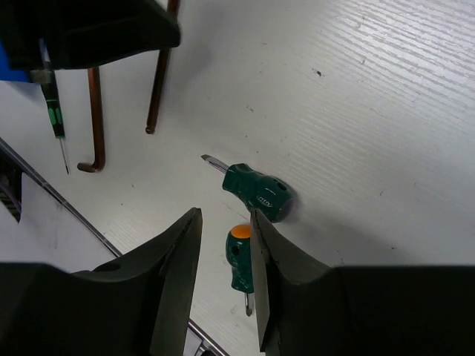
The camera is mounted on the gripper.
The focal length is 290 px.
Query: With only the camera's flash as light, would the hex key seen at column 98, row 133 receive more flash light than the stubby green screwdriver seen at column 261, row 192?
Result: no
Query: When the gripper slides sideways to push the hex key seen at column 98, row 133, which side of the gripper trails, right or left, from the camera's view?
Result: right
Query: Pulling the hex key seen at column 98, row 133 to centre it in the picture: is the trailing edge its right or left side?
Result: left
